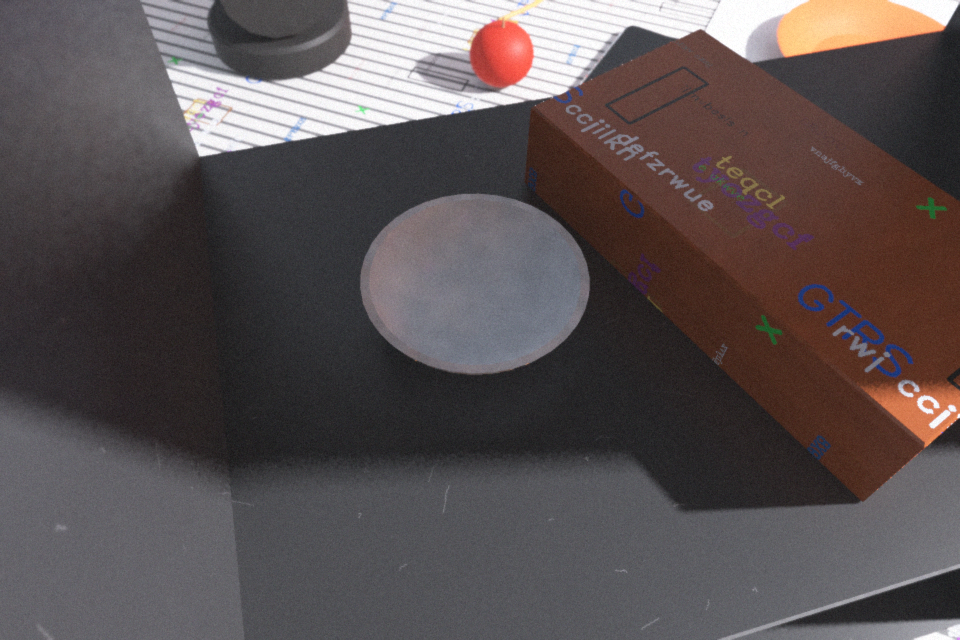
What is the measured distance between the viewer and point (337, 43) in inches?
28.84

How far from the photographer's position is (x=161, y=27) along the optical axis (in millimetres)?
777

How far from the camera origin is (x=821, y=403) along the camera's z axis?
0.22 meters

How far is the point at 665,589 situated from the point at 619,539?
0.060ft

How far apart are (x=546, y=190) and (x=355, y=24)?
22.74 inches

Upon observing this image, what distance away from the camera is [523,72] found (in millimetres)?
702

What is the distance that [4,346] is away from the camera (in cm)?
10.1

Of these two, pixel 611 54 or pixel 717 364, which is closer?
pixel 717 364

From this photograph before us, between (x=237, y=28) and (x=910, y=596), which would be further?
(x=237, y=28)

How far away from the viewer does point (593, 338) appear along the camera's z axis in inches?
10.32

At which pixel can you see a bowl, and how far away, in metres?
(474, 283), 0.270 metres

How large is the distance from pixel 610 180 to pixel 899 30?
692mm

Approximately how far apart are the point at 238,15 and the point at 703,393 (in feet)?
1.95

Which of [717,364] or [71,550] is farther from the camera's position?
[717,364]

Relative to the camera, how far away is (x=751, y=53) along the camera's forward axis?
762mm

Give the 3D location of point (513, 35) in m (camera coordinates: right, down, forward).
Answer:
(0.031, -0.261, 0.686)

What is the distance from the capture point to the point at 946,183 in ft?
1.02

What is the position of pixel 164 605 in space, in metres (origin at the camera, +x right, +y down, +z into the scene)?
(-0.060, 0.055, 0.143)
